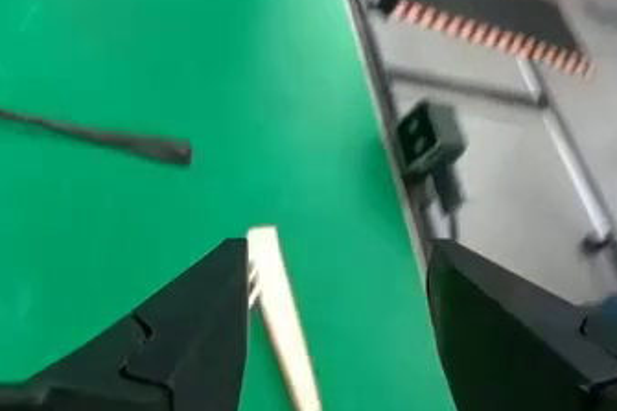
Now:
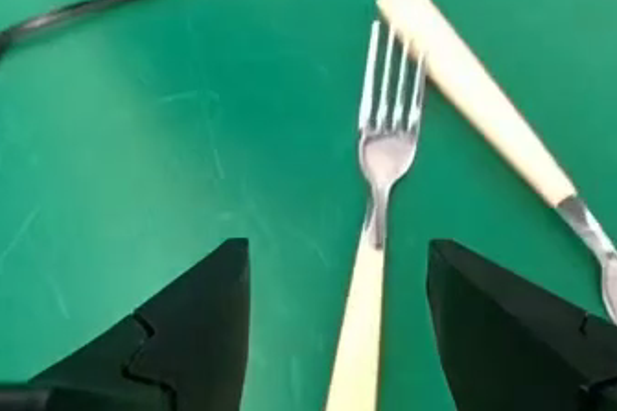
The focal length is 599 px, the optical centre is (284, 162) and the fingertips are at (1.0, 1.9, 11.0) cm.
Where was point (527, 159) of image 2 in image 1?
[299, 383]
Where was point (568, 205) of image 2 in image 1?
out of view
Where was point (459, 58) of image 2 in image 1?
[283, 298]
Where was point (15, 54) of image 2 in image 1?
out of view
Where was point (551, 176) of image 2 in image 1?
[309, 397]
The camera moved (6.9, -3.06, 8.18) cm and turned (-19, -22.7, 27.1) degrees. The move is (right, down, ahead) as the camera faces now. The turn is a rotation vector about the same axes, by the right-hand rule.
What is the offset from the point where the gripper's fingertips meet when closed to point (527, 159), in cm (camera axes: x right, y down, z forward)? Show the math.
Match in image 1: (299, 383)
Lens distortion: small
Corrected for the turn = (299, 383) rotated by (19, 22.7, -27.1) degrees = (598, 102)
Parallax in x = 598 − 527 = 71 px
Pixels from centre = 598 − 284 = 314 px
Depth = (focal length × move right − pixels from centre × move ahead) ÷ parallax = (599 × 6.9 − 314 × 8.18) ÷ 71 = (4133.1 − 2568.52) ÷ 71 = 1564.58 ÷ 71 = 22.0 cm
Right of the camera = (x − centre x) × depth ÷ focal length = (527 − 284) × 22.0 ÷ 599 = 8.9 cm
Down from the camera = (y − centre y) × depth ÷ focal length = (159 − 162) × 22.0 ÷ 599 = -0.1 cm
Offset = (right, down, depth) − fingertips = (8.9, -0.1, 22.0) − (1.0, 1.9, 11.0) = (7.9, -2.0, 11.0) cm
Between the fingers? no
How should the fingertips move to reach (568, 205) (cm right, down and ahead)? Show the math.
Match in image 1: out of view, so can't triangulate
Depth by eye ≈ 21.6 cm
Right of the camera = (x − centre x) × depth ÷ focal length = (568 − 284) × 21.6 ÷ 599 = 10.2 cm
Down from the camera = (y − centre y) × depth ÷ focal length = (205 − 162) × 21.6 ÷ 599 = 1.6 cm
Offset = (right, down, depth) − fingertips = (10.2, 1.6, 21.6) − (1.0, 1.9, 11.0) = (9.2, -0.3, 10.6) cm
Between the fingers? no
